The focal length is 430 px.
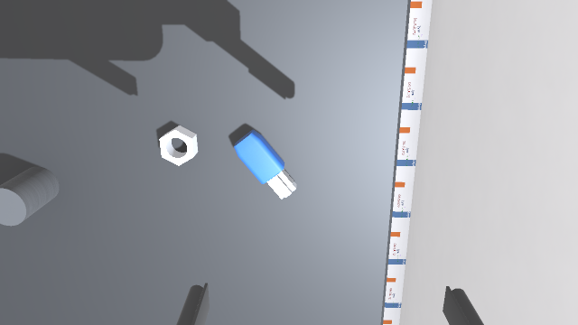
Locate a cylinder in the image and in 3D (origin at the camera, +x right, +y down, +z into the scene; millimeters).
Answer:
[26, 194], at (-150, 18, 247)

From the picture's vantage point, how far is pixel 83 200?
11.03 inches

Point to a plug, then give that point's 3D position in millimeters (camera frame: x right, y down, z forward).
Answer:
(265,163), at (-14, 1, 251)

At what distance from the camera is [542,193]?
0.519 meters

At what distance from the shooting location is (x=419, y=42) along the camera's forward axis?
3.392 ft

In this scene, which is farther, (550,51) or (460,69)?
(460,69)

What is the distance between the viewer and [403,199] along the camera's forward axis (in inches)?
46.29

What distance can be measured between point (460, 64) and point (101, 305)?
73.3 cm

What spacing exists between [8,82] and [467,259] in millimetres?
729

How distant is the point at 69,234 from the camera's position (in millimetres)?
289

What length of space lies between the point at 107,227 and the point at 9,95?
0.327 feet

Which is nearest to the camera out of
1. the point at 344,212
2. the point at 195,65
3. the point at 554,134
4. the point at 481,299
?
the point at 195,65

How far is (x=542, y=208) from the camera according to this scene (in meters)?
0.518

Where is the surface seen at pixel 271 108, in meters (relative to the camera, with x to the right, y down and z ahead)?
(-0.010, -0.031, 0.253)

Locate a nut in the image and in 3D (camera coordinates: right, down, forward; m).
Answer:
(172, 152), at (-0.070, -0.006, 0.260)

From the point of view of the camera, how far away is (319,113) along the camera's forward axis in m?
0.253

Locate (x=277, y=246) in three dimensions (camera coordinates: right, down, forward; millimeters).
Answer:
(-7, 55, 285)

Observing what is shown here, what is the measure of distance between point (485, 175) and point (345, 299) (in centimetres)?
48.2

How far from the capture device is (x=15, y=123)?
10.39 inches

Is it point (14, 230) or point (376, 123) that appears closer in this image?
point (376, 123)
